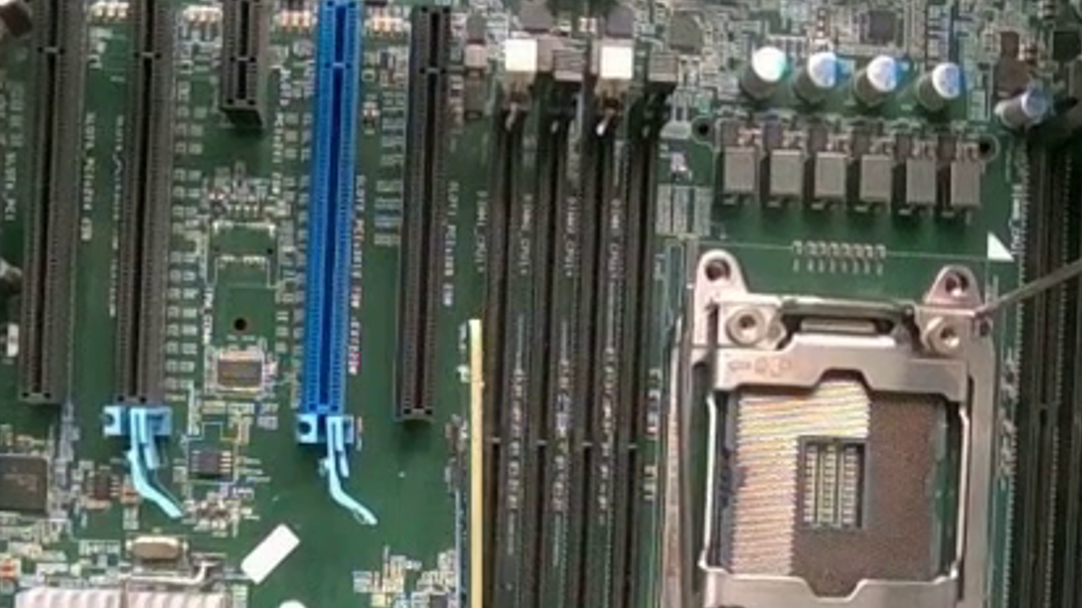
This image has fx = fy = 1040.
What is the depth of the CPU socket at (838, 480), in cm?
24.7
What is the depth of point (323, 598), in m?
0.234
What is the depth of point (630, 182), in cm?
23.4
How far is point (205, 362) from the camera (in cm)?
23.3
